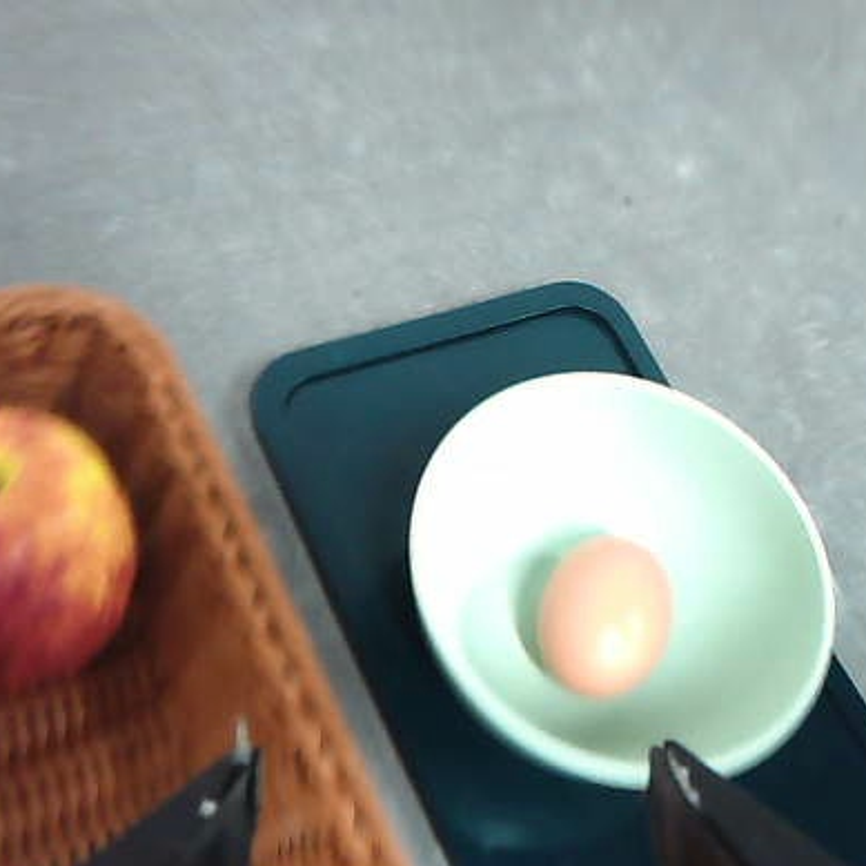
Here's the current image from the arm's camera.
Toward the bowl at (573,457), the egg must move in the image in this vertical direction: up.
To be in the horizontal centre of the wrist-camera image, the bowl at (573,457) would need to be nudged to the left.
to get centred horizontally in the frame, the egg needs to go left.
